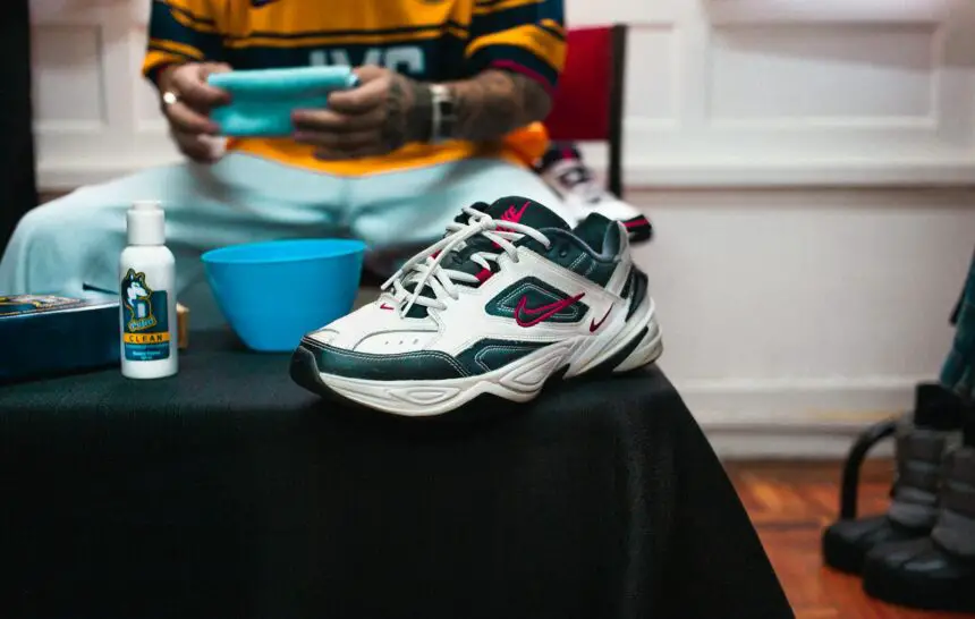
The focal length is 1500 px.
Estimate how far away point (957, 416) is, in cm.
162.5
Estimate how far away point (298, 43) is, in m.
1.508
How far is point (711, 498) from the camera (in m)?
1.151
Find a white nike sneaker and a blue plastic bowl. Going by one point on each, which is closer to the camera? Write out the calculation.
White nike sneaker: at (489, 316), depth ≈ 113.2 cm
Blue plastic bowl: at (283, 287), depth ≈ 128.3 cm
Depths: 113.2 < 128.3
Answer: white nike sneaker
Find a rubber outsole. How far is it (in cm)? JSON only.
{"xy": [323, 390], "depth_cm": 110.4}
